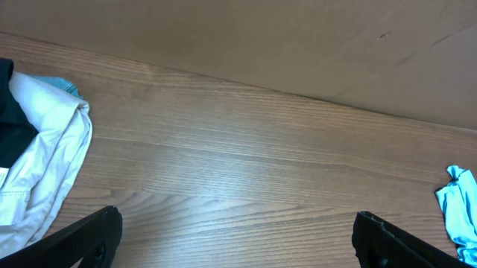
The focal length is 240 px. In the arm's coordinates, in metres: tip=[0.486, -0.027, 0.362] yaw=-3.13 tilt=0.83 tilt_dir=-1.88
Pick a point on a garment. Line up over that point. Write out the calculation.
Garment: at (19, 132)
Where the gripper would land: (170, 214)
Error right in the picture ~ -0.206 m
Error up in the picture ~ 0.098 m
Picture right, in the arm's axes = (cos(yaw), sin(yaw)) = (cos(-3.13), sin(-3.13)) = (-1.000, -0.012)
Picture up, in the arm's axes = (-sin(yaw), cos(yaw)) = (0.012, -1.000)
Move = error right * picture right + error up * picture up = -0.206 * (-1.000, -0.012) + 0.098 * (0.012, -1.000) = (0.207, -0.096) m
New position = tip + move = (0.486, -0.027) + (0.207, -0.096) = (0.693, -0.123) m
Length of the move = sqrt(0.207**2 + (-0.096)**2) = 0.228 m
Lined up before the move (within 0.02 m)? 0.228 >= 0.02, so no
